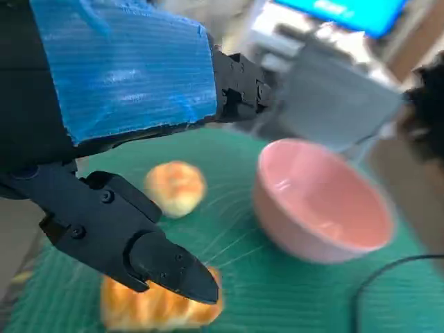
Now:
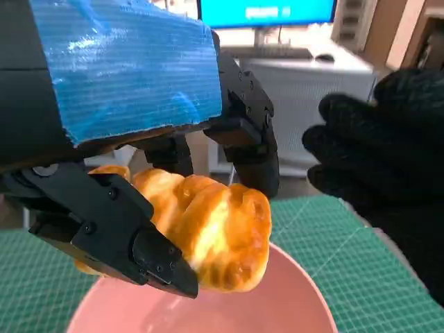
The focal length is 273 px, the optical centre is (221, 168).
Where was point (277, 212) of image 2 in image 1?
hidden
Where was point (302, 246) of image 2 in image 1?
hidden
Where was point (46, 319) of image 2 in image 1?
hidden
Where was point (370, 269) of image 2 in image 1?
hidden
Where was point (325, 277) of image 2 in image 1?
hidden
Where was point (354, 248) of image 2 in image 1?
hidden
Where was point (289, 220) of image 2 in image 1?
hidden
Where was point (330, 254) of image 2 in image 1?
hidden
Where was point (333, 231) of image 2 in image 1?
hidden
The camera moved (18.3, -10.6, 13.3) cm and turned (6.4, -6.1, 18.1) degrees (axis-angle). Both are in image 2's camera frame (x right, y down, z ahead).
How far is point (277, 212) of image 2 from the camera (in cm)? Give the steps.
Match in image 1: hidden, so can't triangulate
Depth by eye ≈ 44.8 cm
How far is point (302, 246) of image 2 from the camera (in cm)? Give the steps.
Match in image 1: hidden, so can't triangulate
Depth by eye ≈ 38.8 cm
